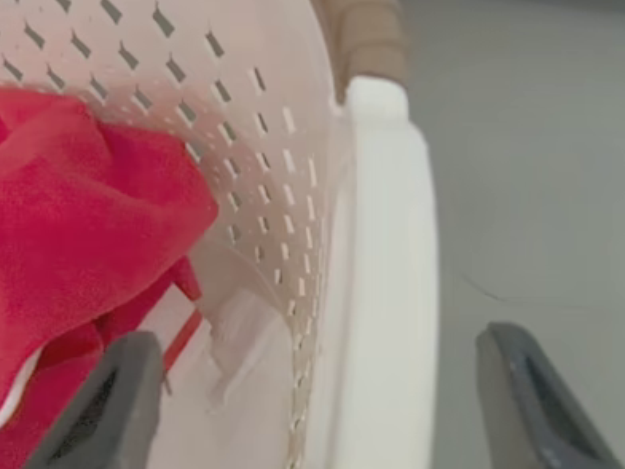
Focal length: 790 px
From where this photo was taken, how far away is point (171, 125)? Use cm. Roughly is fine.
18 cm
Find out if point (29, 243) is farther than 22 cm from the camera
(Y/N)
N
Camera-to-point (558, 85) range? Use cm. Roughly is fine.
25 cm
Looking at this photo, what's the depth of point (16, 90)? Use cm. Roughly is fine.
18 cm
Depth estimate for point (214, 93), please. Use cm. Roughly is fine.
16 cm
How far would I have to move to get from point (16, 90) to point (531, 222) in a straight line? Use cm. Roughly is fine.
15 cm
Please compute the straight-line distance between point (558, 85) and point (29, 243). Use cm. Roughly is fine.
17 cm
